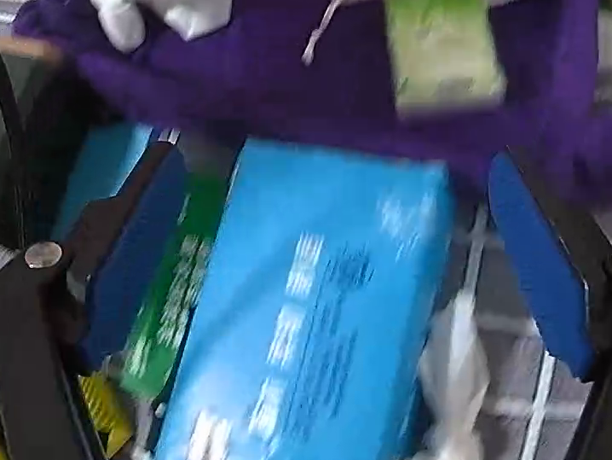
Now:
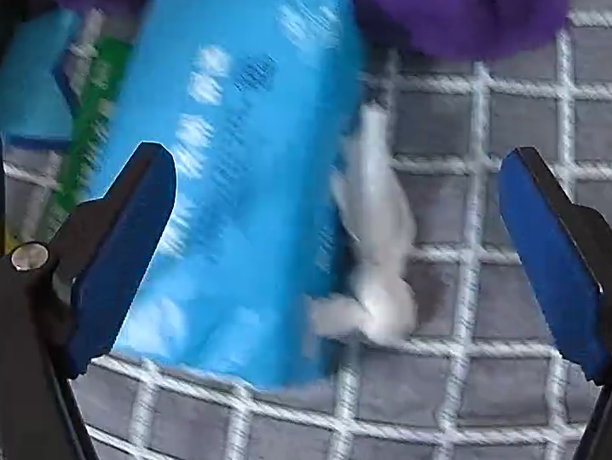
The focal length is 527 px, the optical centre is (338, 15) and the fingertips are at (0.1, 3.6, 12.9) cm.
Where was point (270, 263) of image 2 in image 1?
[360, 445]
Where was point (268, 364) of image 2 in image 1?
out of view
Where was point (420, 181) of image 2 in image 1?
[498, 340]
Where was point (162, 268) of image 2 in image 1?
[257, 443]
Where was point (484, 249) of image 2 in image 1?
[548, 406]
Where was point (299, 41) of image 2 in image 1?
[396, 239]
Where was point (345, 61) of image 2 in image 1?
[437, 244]
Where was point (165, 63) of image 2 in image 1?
[260, 236]
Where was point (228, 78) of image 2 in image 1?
[325, 272]
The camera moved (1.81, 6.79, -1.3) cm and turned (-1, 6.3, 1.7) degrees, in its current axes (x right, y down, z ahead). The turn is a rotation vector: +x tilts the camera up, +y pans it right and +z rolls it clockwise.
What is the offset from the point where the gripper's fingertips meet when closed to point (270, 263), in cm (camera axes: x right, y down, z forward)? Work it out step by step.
Same point in image 1: (360, 445)
Lens distortion: too large to triangulate
Estimated depth ≈ 15.2 cm
Right of the camera ≈ -2.1 cm
Down from the camera ≈ 7.8 cm
Offset = (right, down, depth) - fingertips = (-2.1, 7.8, 15.2) - (0.1, 3.6, 12.9) = (-2.2, 4.2, 2.3) cm
Between the fingers? no
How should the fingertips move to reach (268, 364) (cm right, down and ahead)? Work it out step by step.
Same point in image 1: out of view, so can't triangulate
Estimated depth ≈ 13.6 cm
Right of the camera ≈ -2.2 cm
Down from the camera ≈ 10.8 cm
Offset = (right, down, depth) - fingertips = (-2.2, 10.8, 13.6) - (0.1, 3.6, 12.9) = (-2.3, 7.2, 0.7) cm
Between the fingers? no
